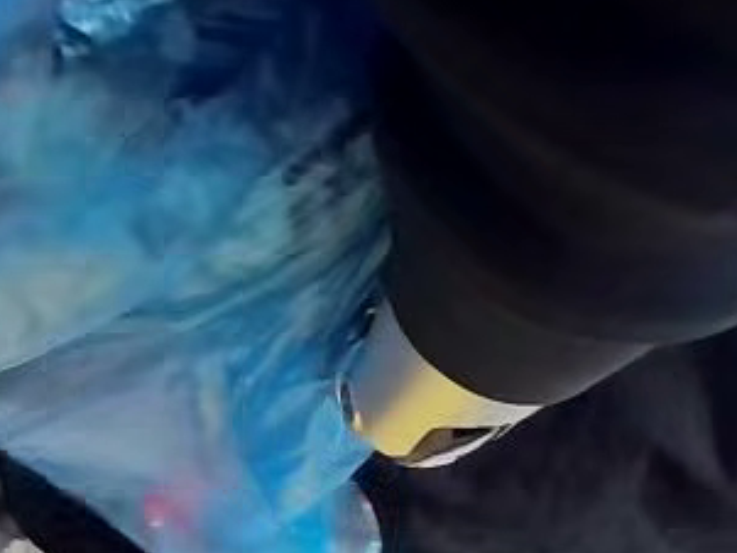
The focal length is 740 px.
please estimate depth for point 549,270
Use centimetres. about 7.7 cm
What's the camera depth reading for point 586,206, in centimetres? about 6.8 cm
camera to point 503,79 distance pls
Use centimetres. about 6.0 cm
distance from camera to point 708,226, in centimetres? about 6.7 cm
Depth to point 694,272, please. Use centimetres. about 7.2 cm
If I drew a straight line from point 586,206 to point 503,79, how long would it be, in centimetres? about 1.5 cm
